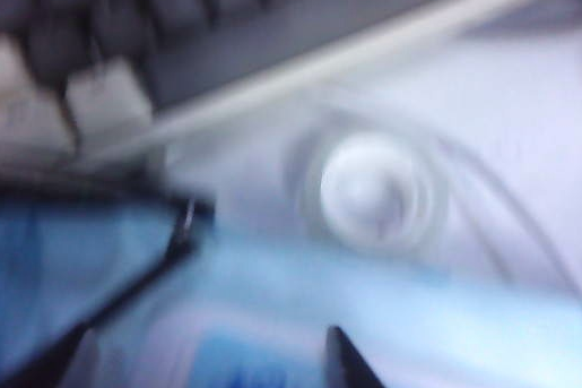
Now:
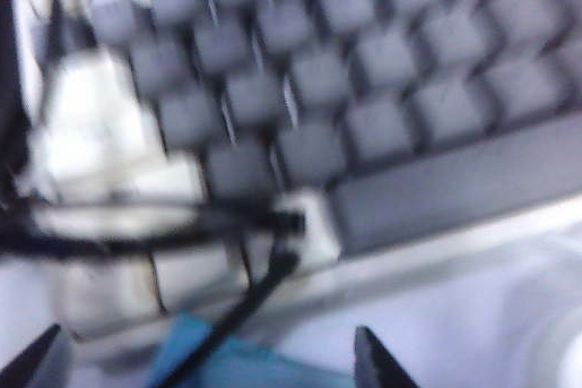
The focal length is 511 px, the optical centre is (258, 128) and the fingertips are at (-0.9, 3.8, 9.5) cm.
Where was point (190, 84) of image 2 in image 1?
out of view
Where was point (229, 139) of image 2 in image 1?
[48, 25]
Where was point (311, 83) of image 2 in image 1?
out of view
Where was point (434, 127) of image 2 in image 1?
[222, 4]
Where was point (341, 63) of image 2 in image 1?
out of view
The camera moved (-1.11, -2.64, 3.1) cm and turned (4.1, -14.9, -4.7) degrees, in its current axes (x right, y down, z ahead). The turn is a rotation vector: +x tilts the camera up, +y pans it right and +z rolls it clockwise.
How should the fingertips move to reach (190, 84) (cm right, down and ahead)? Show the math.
In image 1: out of view, so can't triangulate
Depth ≈ 14.6 cm
Right of the camera = (x - centre x) × depth / focal length = (190 - 258) × 14.6 / 511 = -1.9 cm
Down from the camera = (y - centre y) × depth / focal length = (84 - 128) × 14.6 / 511 = -1.3 cm
From the fingertips = (right, down, depth) - fingertips = (-1.9, -1.3, 14.6) - (-0.9, 3.8, 9.5) = (-1.0, -5.1, 5.1) cm
Between the fingers? no
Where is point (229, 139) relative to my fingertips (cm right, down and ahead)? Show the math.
In image 1: (48, 25)
Lens distortion: small
With the camera's turn undone = (48, 25) rotated by (-4.1, 14.9, 4.7) degrees = (200, 58)
Shift in y = 58 - 139 = -81 px
Pixels from centre = 58 - 128 = -70 px
Depth = (focal length × move down - pixels from centre × move ahead) / shift = (511 × (-2.64) - (-70) × 3.1) / (-81) = (-1349.04 - (-217)) / (-81) = -1132.04 / (-81) = 14.0 cm
Right of the camera = (x - centre x) × depth / focal length = (229 - 258) × 14.0 / 511 = -0.8 cm
Down from the camera = (y - centre y) × depth / focal length = (139 - 128) × 14.0 / 511 = 0.3 cm
From the fingertips = (right, down, depth) - fingertips = (-0.8, 0.3, 14.0) - (-0.9, 3.8, 9.5) = (0.1, -3.5, 4.5) cm
Between the fingers? no
